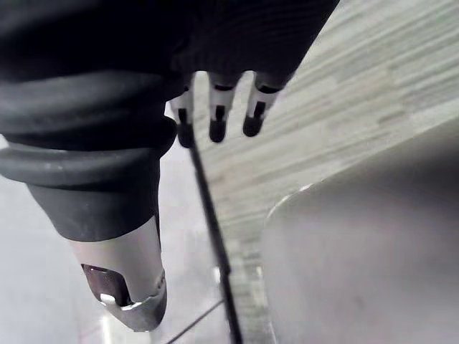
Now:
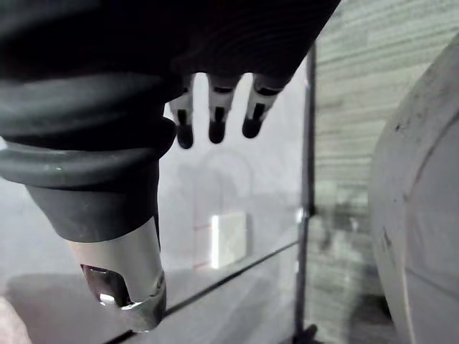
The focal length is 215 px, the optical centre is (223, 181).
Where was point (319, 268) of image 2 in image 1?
[248, 320]
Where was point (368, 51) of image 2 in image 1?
[231, 135]
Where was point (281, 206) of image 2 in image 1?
[191, 277]
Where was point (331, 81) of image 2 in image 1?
[214, 159]
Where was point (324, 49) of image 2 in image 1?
[203, 136]
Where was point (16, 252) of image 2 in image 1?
out of view
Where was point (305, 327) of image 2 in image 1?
out of view
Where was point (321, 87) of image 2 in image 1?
[208, 164]
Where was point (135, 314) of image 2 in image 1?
on the gripper
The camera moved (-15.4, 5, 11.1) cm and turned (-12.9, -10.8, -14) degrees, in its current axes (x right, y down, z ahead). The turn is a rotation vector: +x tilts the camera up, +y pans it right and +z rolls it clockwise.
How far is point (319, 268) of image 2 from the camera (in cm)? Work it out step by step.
Match in image 1: (248, 320)
Lens distortion: small
Corrected for the turn = (248, 320) rotated by (12.9, 10.8, 14) degrees = (259, 268)
Shift in x = 259 - 319 = -60 px
Pixels from centre = 259 - 223 = 36 px
Depth = (focal length × move right - pixels from centre × move ahead) / shift = (215 × (-15.4) - 36 × 11.1) / (-60) = (-3311 - 399.6) / (-60) = -3710.6 / (-60) = 61.8 cm
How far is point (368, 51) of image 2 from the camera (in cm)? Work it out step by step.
Match in image 1: (231, 135)
Lens distortion: small
Corrected for the turn = (231, 135) rotated by (12.9, 10.8, 14) degrees = (293, 88)
Shift in x = 293 - 368 = -75 px
Pixels from centre = 293 - 223 = 70 px
Depth = (focal length × move right - pixels from centre × move ahead) / shift = (215 × (-15.4) - 70 × 11.1) / (-75) = (-3311 - 777) / (-75) = -4088 / (-75) = 54.5 cm
